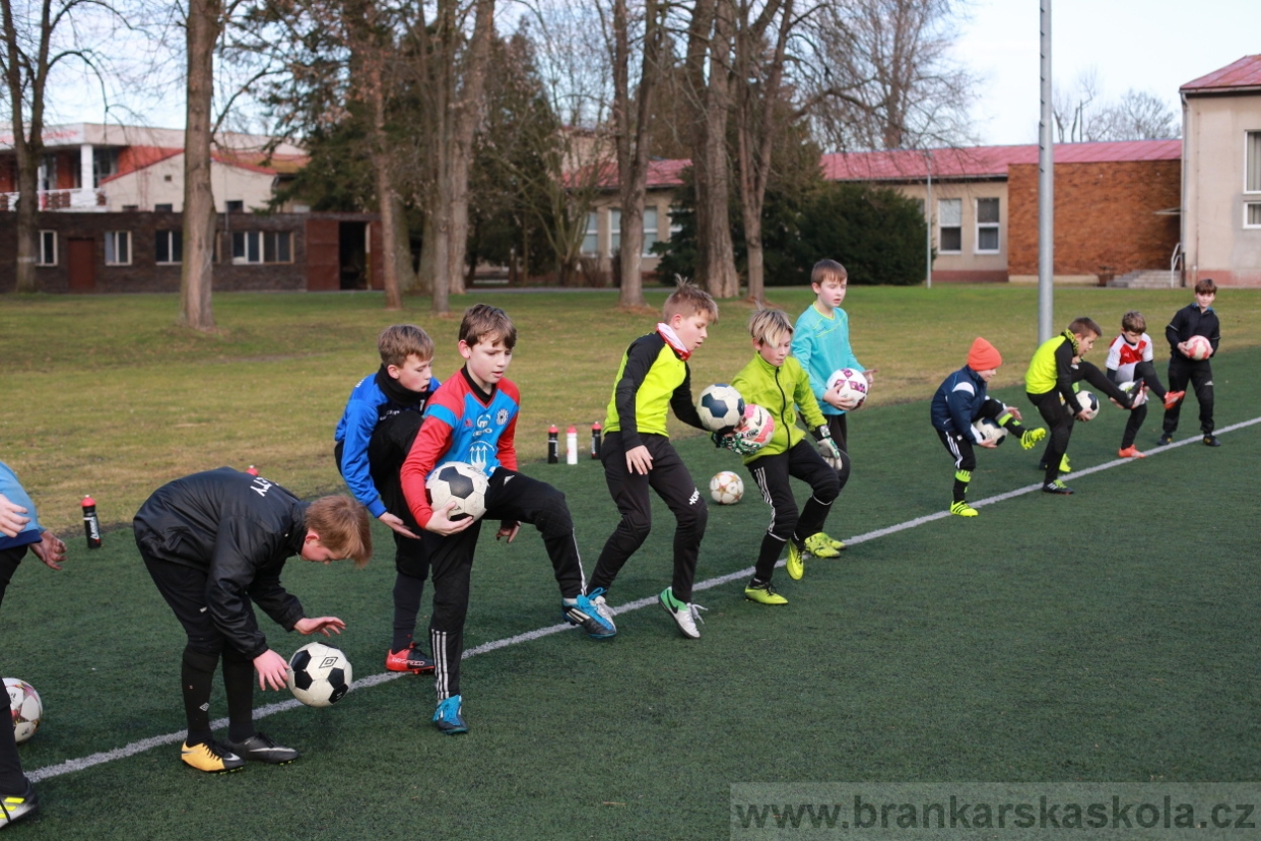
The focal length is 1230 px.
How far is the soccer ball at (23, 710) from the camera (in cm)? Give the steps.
Edge pixels: (12, 677), (24, 741)
Real size ≈ 28.3 cm
Size in pixels = √((24 - 12)² + (741 - 677)²) = 65 px
Distance = focal length · real size / size in pixels = 1230 · 28.3 / 65 = 535.5 cm
